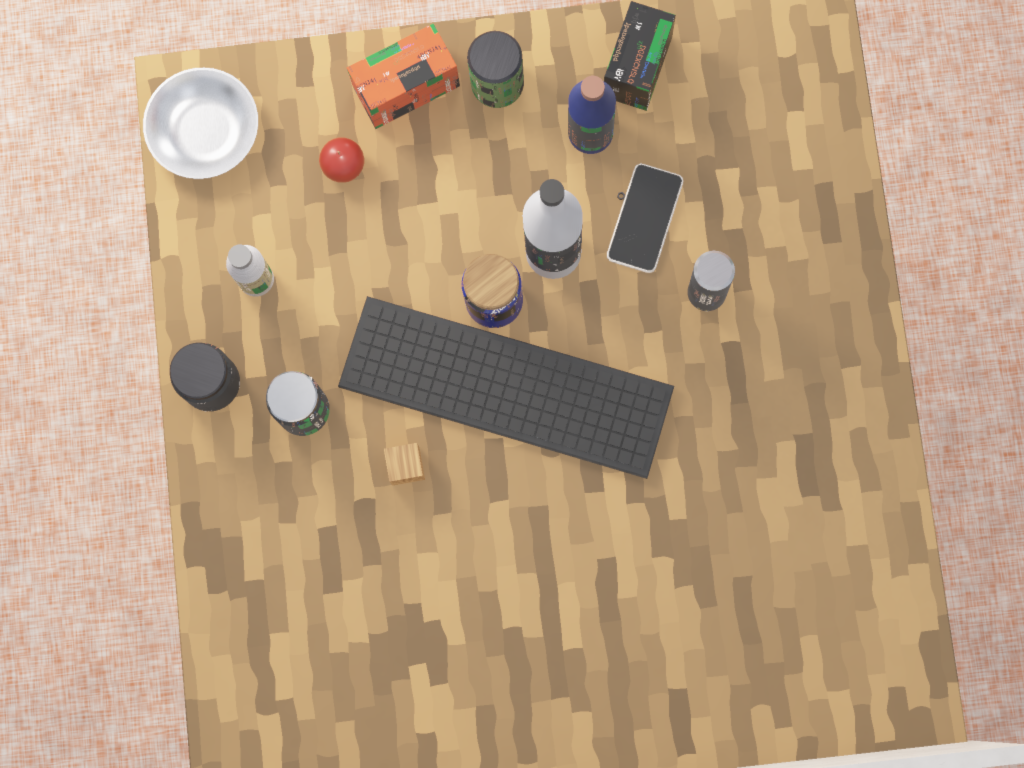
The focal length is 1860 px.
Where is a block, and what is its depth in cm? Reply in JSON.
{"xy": [404, 464], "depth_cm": 245.0}
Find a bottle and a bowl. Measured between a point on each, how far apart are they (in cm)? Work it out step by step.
Bottle: pixel (591, 115), depth ≈ 241.9 cm
Bowl: pixel (200, 123), depth ≈ 258.2 cm
Offset in the image plane ≈ 53.7 cm
Depth offset = 258.2 − 241.9 = 16.3 cm
Straight-line distance = √(offset in the image plane² + depth offset²) = √(53.7² + 16.3²) = 56.1 cm
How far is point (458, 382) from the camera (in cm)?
249.5
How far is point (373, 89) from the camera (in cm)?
250.1
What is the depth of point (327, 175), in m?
2.531
